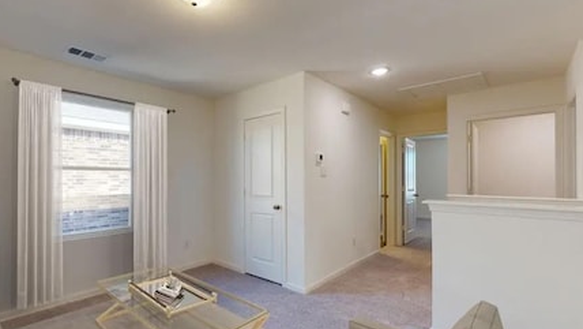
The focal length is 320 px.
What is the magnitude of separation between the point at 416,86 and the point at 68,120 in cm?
419

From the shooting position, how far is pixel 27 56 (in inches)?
109

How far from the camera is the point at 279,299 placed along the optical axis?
11.0 ft

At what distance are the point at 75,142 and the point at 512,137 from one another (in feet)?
21.3

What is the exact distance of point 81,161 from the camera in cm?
313

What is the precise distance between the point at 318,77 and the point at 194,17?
1917 mm

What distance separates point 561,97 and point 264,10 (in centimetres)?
382

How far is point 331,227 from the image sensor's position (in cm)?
420

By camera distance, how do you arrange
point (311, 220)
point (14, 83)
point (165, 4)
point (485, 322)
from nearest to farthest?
point (485, 322)
point (165, 4)
point (14, 83)
point (311, 220)

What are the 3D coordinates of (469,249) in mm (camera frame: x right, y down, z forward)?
(1297, 641, 2572)

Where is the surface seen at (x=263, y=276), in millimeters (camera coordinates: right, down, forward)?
(-394, 1440, 3998)

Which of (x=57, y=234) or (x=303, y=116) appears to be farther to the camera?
(x=303, y=116)

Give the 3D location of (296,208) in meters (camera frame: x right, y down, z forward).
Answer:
(0.02, 0.52, 3.73)

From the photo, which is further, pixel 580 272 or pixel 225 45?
pixel 225 45

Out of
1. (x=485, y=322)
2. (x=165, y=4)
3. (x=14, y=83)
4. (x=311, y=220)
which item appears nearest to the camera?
(x=485, y=322)

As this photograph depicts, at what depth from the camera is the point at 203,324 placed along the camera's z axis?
79.8 inches

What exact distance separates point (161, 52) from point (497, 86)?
4.18 meters

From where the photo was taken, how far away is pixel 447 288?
2.65 metres

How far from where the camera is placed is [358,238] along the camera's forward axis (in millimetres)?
4941

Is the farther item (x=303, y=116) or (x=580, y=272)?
(x=303, y=116)

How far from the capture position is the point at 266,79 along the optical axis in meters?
3.92

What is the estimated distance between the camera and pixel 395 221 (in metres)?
6.21

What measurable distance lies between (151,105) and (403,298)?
11.9 feet
